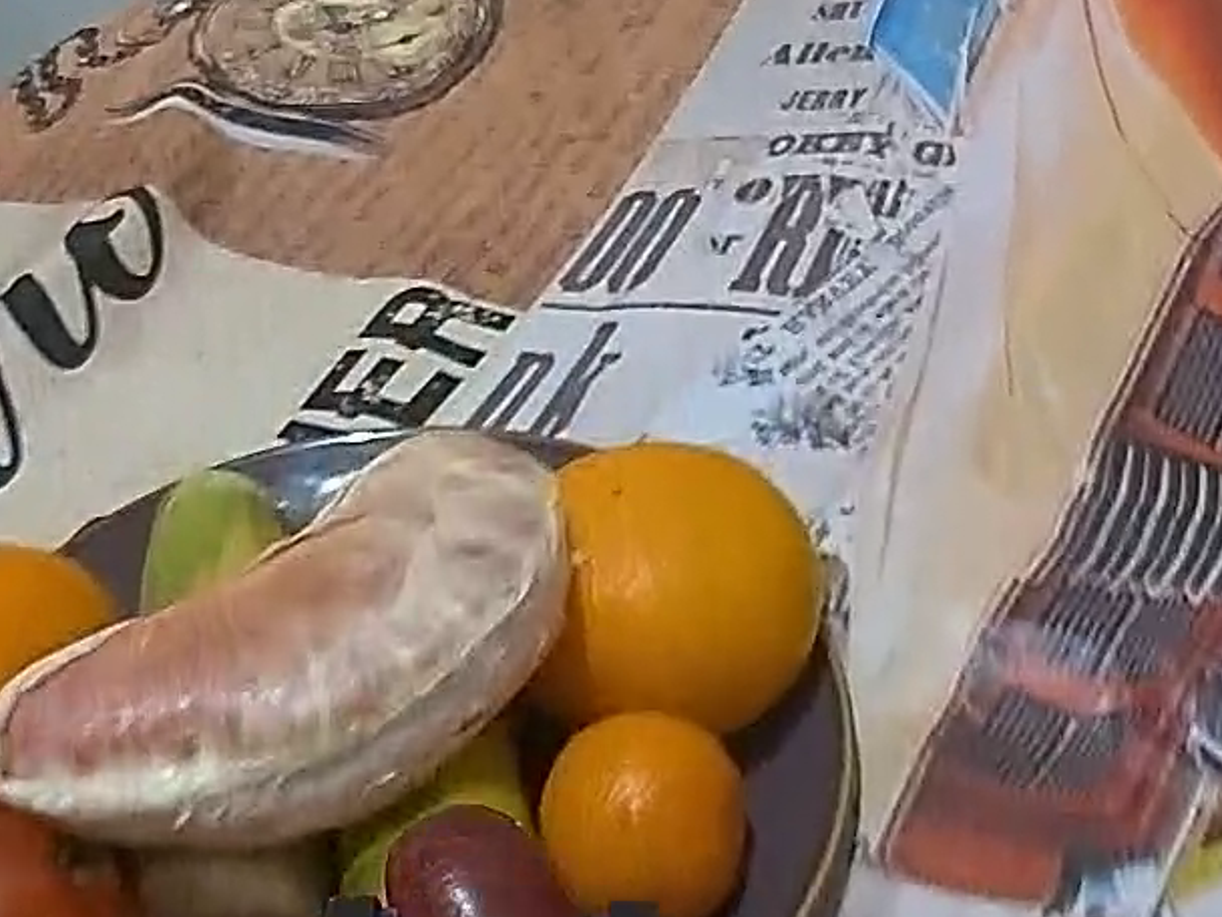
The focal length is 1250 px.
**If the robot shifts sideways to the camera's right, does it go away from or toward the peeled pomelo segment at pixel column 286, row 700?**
Away from.

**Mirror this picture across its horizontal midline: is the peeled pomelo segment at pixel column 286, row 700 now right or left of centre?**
Left.

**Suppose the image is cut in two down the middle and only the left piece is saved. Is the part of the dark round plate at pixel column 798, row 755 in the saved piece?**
No.

